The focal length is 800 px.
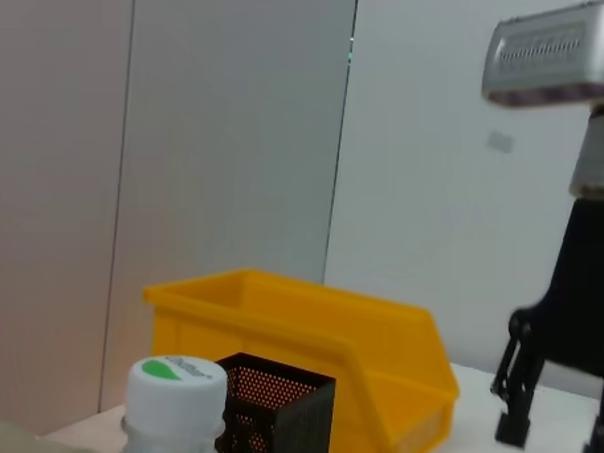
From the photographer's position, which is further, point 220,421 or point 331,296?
point 331,296

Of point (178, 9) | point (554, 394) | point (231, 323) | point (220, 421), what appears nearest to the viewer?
point (220, 421)

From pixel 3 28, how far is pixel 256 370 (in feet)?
0.888

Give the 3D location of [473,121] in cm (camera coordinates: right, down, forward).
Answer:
(19.9, -12.2, 93.2)

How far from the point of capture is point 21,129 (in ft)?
1.806

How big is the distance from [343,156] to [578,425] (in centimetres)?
41.3

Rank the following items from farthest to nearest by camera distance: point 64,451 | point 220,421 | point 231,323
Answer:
point 231,323, point 64,451, point 220,421

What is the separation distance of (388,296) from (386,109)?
22.9cm

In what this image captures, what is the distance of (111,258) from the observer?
65.5 centimetres

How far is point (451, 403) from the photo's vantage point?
632mm

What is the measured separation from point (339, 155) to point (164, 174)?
1.127 ft

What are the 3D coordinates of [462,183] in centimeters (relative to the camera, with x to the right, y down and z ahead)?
(18.9, -5.1, 94.4)

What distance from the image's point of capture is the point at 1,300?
0.563m

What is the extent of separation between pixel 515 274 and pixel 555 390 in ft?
0.448

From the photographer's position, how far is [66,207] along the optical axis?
23.66 inches

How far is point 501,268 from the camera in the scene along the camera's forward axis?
93.8 cm

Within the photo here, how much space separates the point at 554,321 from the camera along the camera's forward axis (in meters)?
0.475

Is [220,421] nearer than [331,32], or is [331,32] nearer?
[220,421]

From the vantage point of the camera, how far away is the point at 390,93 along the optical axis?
964mm

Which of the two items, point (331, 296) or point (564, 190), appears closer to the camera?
point (331, 296)

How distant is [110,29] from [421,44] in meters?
0.444

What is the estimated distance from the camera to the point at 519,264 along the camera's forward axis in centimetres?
93.0

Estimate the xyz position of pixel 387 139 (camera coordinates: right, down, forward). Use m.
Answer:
(0.103, -0.105, 0.971)
